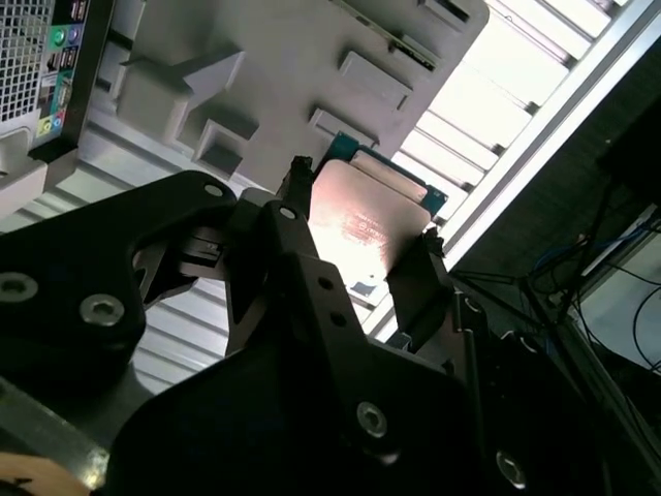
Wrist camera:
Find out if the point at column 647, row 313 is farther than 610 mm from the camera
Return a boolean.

True

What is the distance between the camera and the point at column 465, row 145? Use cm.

About 34.3 cm from the camera.

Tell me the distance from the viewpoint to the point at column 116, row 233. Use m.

Close to 0.080 m.

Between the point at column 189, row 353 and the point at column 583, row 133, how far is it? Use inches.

About 47.3 in.

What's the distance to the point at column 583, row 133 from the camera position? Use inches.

Approximately 45.6 in.

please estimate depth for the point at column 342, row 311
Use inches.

Depth: 3.2 in.

